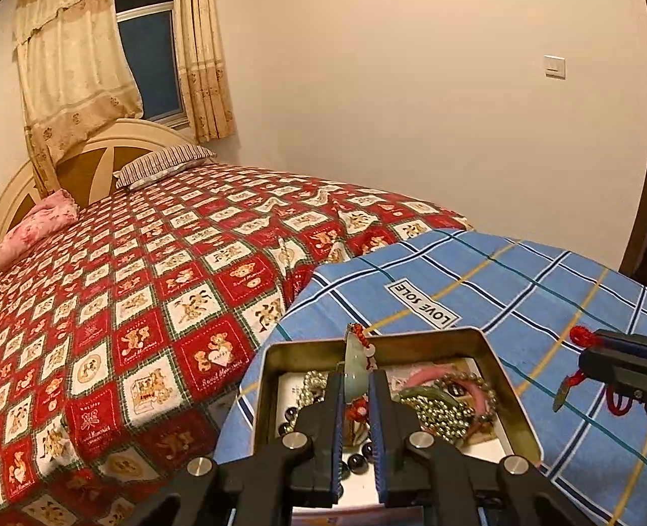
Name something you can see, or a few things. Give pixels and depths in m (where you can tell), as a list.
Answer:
- small pendant (563, 394)
- red patterned quilt (149, 295): 0.453 m
- pale jade pendant (354, 371): 0.120 m
- open metal tin (512, 391): 0.190 m

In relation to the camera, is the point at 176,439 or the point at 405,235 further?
the point at 405,235

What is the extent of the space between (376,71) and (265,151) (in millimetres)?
1187

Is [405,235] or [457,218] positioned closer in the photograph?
[405,235]

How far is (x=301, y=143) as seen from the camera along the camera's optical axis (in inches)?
88.13

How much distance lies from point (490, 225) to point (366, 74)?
1.07 m

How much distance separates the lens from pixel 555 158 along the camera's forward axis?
0.96m

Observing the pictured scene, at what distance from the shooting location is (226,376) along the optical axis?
1.100 feet

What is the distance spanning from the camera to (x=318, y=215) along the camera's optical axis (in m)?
0.62

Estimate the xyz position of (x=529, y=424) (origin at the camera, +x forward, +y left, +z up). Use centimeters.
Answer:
(16.0, -14.3, -11.0)

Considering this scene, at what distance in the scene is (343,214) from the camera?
0.59 meters

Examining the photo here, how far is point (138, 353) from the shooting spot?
34.8 centimetres

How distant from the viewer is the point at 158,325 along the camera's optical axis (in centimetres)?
38.8

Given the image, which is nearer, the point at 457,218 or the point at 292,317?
the point at 292,317

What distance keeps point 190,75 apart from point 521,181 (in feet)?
6.86

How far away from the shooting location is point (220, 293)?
1.430 ft

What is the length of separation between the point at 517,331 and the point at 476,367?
8.4cm

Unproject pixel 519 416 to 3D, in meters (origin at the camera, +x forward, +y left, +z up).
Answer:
(0.174, -0.144, -0.111)
